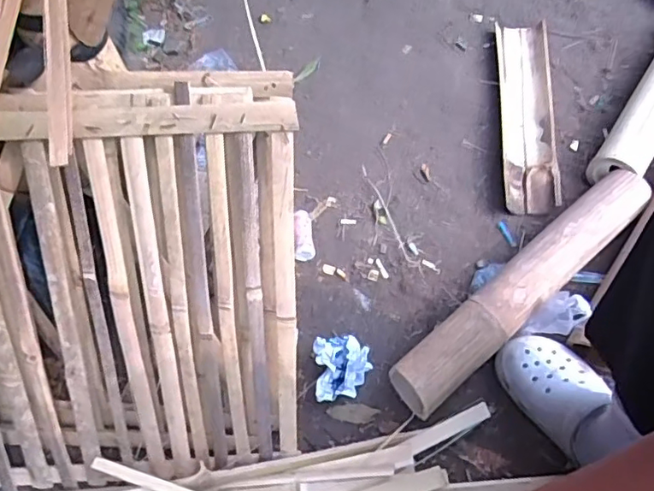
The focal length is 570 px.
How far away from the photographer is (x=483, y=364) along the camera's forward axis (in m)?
0.803

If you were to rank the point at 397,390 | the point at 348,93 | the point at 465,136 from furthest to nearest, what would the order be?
1. the point at 348,93
2. the point at 465,136
3. the point at 397,390

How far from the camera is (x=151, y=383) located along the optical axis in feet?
2.419

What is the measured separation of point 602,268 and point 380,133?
48.9 centimetres

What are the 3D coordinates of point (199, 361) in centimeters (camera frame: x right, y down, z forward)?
(-16.2, 14.8, 72.9)

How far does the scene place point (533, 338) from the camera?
0.811 m

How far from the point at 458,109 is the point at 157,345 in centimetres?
74.2

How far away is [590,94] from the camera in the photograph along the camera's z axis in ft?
3.607

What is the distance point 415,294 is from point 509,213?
0.224 m

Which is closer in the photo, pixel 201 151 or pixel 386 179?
pixel 201 151

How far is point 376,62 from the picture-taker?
121.6 centimetres

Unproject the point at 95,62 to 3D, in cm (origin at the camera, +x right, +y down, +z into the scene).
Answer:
(-26.2, -20.8, 64.8)

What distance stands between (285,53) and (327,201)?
1.316 ft

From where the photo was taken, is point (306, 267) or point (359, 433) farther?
point (306, 267)

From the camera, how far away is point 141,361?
0.723 m

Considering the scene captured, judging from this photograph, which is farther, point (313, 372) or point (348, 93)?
point (348, 93)

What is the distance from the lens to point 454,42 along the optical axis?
120.0cm

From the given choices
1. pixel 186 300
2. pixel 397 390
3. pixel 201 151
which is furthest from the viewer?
pixel 397 390

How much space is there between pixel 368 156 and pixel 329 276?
0.273 meters

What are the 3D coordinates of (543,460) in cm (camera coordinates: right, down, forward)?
(29.3, 29.1, 75.8)

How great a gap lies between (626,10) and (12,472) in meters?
1.420

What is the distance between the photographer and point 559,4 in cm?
122.6

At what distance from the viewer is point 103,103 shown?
61.1 centimetres
